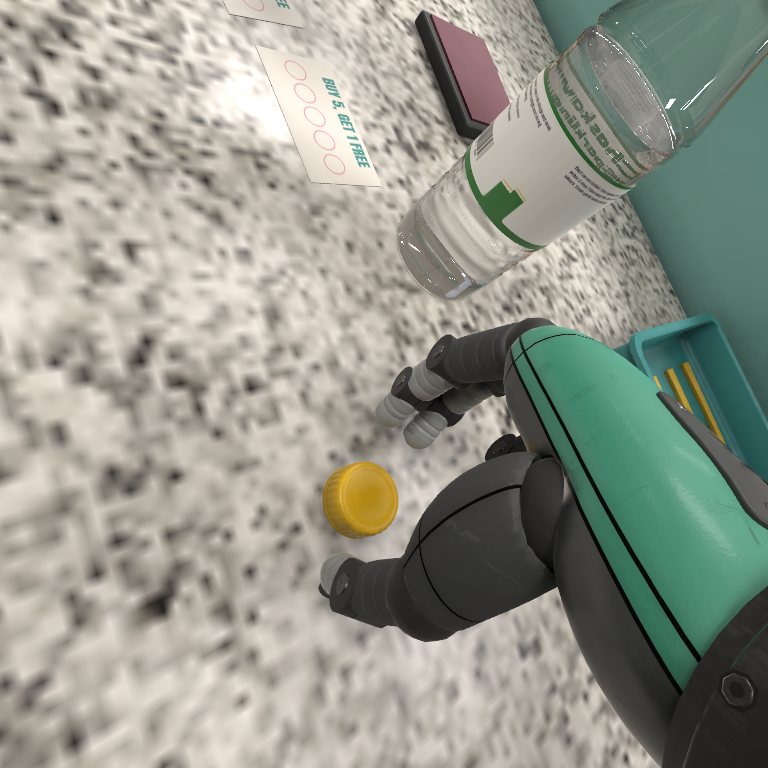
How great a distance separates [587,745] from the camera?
23.6cm

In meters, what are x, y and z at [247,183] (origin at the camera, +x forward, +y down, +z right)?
(0.235, -0.098, -0.067)

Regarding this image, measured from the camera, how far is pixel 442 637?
11.8 centimetres

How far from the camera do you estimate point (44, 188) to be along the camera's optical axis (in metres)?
0.180

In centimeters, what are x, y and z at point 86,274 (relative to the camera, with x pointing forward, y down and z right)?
(17.8, -4.1, -11.1)

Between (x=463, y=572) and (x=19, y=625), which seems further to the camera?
(x=19, y=625)

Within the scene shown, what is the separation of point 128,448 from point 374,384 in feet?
0.368

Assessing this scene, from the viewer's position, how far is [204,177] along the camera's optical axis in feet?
0.728

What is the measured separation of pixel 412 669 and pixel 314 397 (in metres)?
0.121

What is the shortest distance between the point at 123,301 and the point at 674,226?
51.9cm

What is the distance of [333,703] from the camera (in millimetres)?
177

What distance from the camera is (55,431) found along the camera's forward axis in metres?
0.157

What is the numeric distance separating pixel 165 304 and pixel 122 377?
35 millimetres

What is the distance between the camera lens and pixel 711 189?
461 millimetres

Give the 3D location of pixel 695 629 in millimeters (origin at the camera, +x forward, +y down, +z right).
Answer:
(63, 32, 41)

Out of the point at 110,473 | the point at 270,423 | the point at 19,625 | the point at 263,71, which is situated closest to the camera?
the point at 19,625

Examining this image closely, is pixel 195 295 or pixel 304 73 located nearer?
pixel 195 295

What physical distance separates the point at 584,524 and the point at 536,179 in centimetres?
17.1

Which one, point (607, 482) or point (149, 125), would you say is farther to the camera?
point (149, 125)

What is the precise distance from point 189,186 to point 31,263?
7.5 centimetres

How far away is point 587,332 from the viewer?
0.372 m

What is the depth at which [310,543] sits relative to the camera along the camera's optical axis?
0.630 feet

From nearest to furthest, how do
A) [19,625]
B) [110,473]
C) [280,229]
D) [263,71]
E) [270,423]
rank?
[19,625]
[110,473]
[270,423]
[280,229]
[263,71]
